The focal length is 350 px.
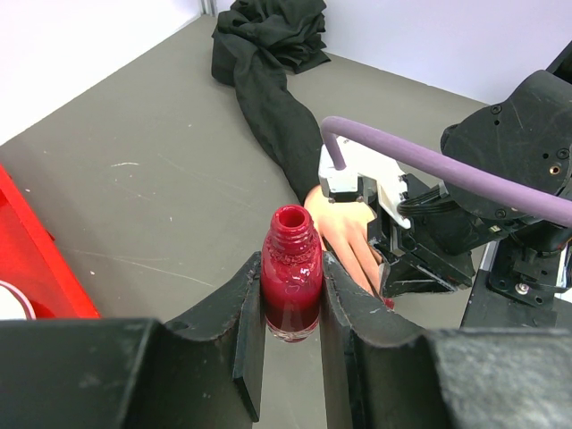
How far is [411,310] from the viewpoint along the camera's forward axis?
39.5 centimetres

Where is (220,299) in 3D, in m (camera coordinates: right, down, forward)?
(-0.019, 0.023, 0.094)

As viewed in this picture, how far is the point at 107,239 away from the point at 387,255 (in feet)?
1.16

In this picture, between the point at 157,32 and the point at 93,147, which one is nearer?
the point at 93,147

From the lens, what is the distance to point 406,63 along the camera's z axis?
2.176 feet

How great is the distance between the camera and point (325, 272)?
120mm

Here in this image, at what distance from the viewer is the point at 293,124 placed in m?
0.50

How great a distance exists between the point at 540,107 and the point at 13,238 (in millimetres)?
555

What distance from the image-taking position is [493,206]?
171mm

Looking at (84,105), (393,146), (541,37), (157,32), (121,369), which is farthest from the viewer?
(157,32)

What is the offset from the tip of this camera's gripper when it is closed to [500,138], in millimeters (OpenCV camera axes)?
(98, -55, 14)

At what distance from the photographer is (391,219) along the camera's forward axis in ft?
0.86

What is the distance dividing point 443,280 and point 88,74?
27.13 inches

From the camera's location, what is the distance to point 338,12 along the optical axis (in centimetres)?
67.1

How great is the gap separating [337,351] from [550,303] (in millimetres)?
427

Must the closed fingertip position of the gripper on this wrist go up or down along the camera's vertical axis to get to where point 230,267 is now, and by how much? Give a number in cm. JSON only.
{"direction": "down", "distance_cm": 4.5}

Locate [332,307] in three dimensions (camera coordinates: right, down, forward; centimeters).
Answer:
(1.1, 2.4, 9.0)

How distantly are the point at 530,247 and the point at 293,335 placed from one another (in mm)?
417

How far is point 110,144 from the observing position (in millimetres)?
550

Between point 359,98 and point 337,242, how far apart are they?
326 millimetres

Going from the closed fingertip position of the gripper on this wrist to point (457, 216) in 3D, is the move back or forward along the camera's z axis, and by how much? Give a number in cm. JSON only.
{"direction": "forward", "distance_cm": 9.4}

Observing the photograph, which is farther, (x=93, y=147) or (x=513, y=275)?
(x=93, y=147)

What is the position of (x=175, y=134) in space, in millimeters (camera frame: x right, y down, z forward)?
(-187, -131, 565)

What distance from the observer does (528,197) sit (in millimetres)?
107

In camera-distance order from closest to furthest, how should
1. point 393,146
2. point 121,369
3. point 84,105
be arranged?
point 121,369 → point 393,146 → point 84,105

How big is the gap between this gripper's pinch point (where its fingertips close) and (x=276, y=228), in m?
0.06
